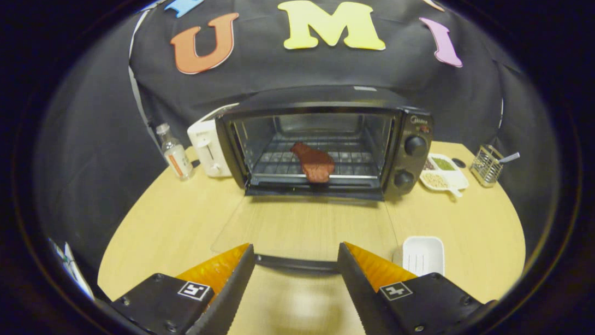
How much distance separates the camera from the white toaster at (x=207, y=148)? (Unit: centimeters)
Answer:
About 36.1 centimeters from the camera.
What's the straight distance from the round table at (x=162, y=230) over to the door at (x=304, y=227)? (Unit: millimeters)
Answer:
About 318 millimeters.
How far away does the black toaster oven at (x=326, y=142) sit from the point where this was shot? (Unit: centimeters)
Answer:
That's 42.3 centimeters.
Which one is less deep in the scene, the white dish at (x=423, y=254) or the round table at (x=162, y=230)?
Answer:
The white dish is the nearer one.
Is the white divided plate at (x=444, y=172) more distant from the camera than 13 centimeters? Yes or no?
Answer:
yes
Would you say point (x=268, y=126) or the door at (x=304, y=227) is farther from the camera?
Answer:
Point (x=268, y=126) is further away.
